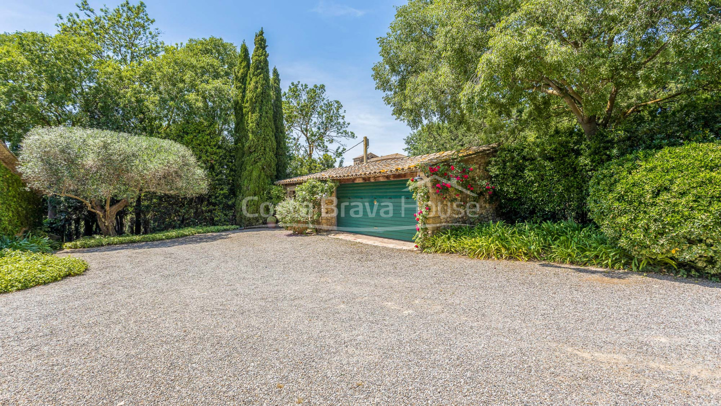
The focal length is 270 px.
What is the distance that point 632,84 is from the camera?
5871 mm

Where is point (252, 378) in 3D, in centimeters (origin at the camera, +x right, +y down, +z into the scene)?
(-88, 143, 222)

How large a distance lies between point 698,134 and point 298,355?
7840 mm

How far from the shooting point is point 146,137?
10.6 metres

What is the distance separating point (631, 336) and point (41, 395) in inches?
206

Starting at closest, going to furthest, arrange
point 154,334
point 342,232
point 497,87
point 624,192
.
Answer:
1. point 154,334
2. point 624,192
3. point 497,87
4. point 342,232

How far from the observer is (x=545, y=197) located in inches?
274

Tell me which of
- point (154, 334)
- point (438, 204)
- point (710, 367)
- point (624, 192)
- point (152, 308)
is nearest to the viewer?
point (710, 367)

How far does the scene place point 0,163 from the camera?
8062mm

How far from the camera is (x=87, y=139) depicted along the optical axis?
8430 mm

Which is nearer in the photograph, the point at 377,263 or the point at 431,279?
the point at 431,279

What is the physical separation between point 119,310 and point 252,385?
2.86 metres

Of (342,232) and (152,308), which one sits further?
(342,232)

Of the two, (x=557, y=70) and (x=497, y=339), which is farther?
(x=557, y=70)

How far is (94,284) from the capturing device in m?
4.83

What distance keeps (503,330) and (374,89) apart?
11563 millimetres

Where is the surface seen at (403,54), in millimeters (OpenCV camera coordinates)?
(1679, -5836, 10734)

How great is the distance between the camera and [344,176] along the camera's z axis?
10.2 meters

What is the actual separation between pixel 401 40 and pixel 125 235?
1347cm

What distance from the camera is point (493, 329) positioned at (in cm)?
300

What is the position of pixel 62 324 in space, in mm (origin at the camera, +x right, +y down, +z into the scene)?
(-3584, 1460, 3273)

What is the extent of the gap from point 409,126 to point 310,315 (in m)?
10.1

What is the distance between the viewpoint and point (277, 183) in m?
14.3
